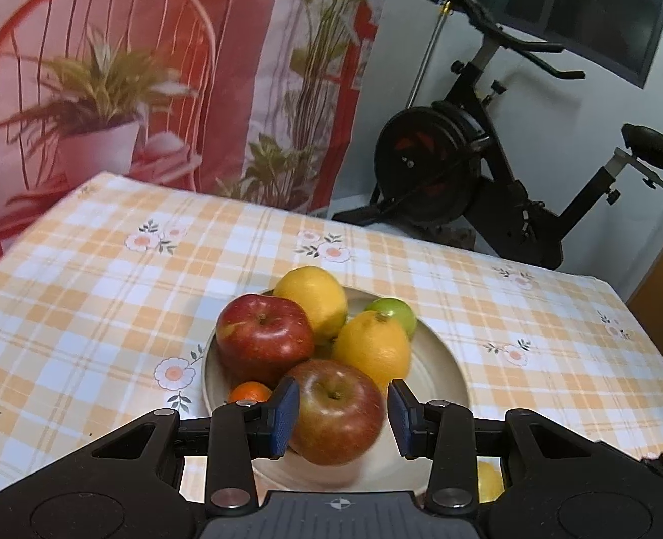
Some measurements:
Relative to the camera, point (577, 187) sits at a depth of 1.19 m.
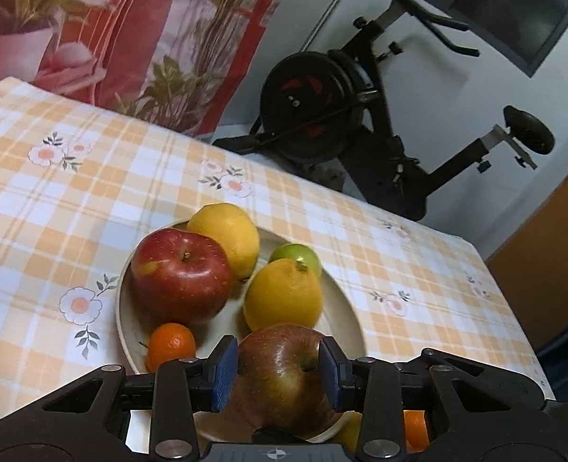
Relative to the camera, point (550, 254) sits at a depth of 0.74 m.
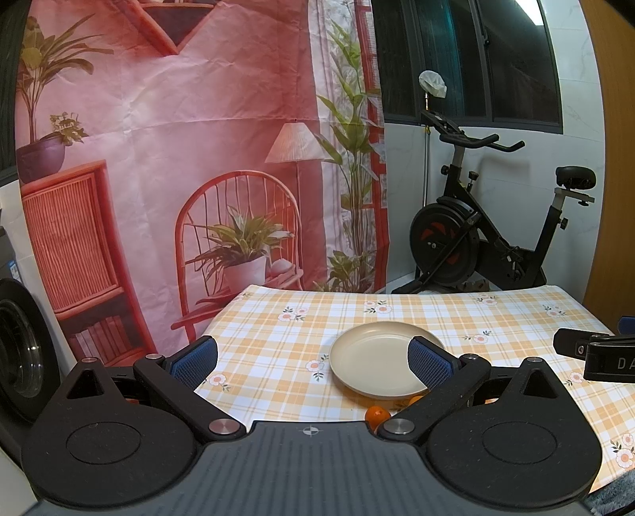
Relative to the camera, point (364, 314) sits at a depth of 0.63 m.
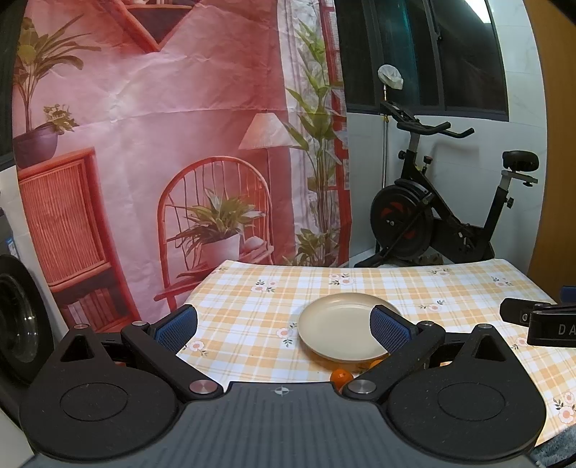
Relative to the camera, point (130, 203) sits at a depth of 0.59 m.
